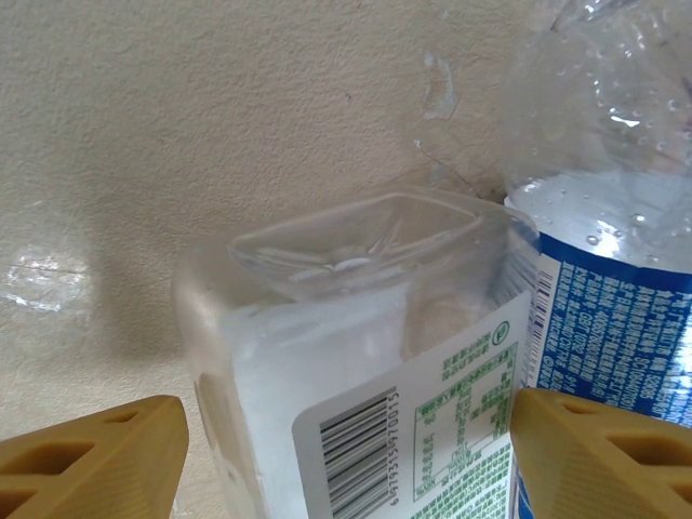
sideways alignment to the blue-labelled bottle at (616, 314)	right 50mm
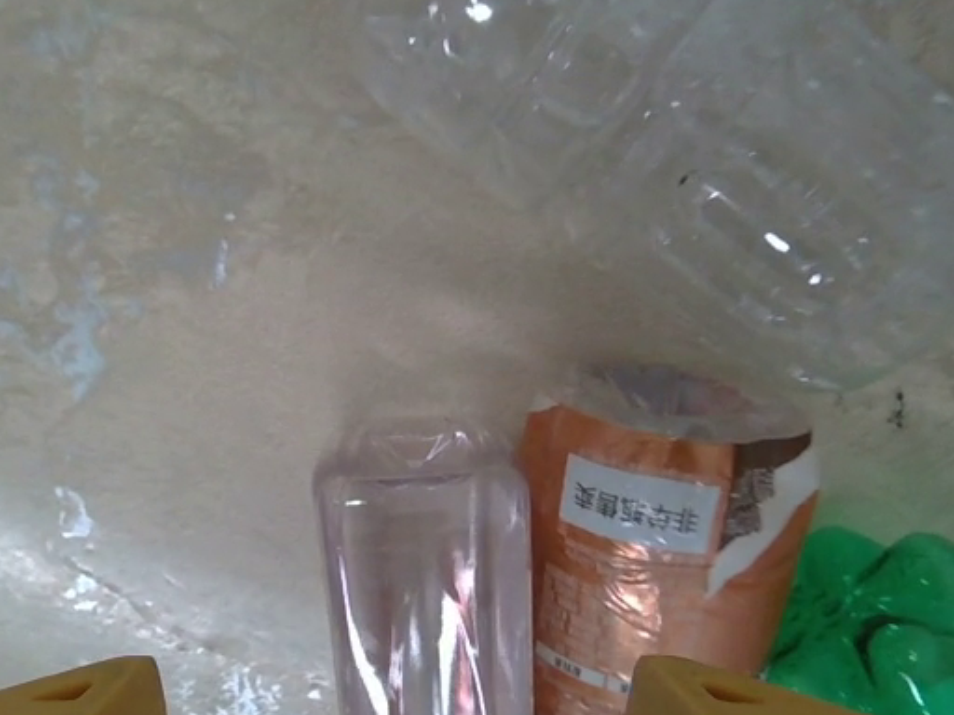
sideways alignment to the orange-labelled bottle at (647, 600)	right 48mm
